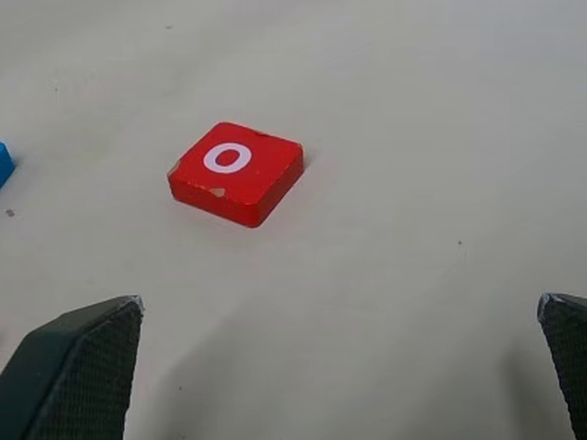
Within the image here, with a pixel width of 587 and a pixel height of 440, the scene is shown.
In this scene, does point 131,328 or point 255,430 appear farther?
point 255,430

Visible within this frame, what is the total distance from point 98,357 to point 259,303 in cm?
5.9

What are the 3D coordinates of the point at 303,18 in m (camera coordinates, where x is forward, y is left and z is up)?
(0.229, -0.004, 0.078)

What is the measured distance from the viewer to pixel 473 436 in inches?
4.26

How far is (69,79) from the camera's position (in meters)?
0.21

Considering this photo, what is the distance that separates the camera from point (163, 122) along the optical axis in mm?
186

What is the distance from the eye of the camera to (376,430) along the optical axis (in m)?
0.11

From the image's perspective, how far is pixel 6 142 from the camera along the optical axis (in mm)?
184

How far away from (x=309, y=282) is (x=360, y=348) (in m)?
0.02

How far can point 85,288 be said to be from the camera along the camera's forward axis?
14.0 centimetres

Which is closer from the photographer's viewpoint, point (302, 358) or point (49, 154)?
point (302, 358)

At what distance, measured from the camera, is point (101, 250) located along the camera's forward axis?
0.15 meters

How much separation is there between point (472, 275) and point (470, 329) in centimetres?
1.5

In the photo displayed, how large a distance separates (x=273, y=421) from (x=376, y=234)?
2.20 inches

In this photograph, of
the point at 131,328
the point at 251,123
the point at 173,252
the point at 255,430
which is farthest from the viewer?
the point at 251,123

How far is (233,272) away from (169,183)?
35 millimetres

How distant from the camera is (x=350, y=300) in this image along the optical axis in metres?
0.13

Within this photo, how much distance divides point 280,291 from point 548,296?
0.06m

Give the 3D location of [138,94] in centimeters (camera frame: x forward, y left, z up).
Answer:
(19.8, 5.3, 4.3)

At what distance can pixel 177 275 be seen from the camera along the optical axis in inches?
5.57

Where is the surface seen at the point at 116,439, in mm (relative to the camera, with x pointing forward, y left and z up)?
(83, 26, -32)

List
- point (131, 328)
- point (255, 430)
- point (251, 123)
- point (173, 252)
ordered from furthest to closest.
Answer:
1. point (251, 123)
2. point (173, 252)
3. point (255, 430)
4. point (131, 328)

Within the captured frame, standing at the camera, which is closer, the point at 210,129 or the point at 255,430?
the point at 255,430
